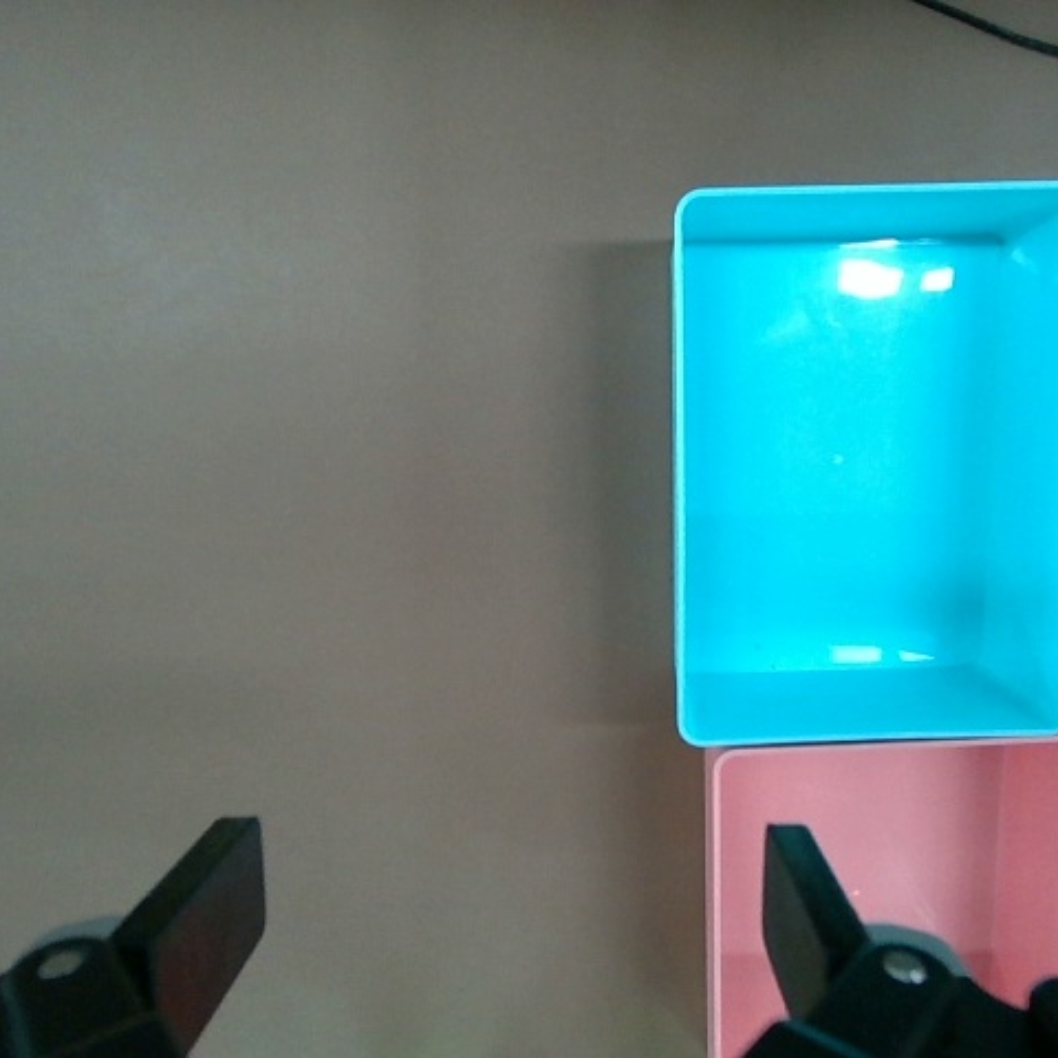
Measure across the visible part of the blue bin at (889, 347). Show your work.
Actual size ≈ 32.0 cm
Edge pixels: (893, 186), (893, 737)
Size in pixels = 737 − 186 = 551 px
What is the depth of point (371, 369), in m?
0.568
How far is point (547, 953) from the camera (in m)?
0.642
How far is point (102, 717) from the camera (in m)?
0.606
